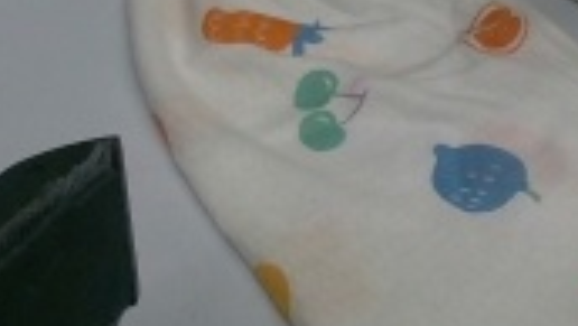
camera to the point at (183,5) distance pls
The camera is separated from the point at (183,5) by 26.5 centimetres.
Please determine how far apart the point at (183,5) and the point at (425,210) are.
In the real scene, the point at (183,5) and the point at (425,210) are separated by 11.9 centimetres, point to point.
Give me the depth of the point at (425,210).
The point at (425,210) appears at a camera distance of 20.3 centimetres.
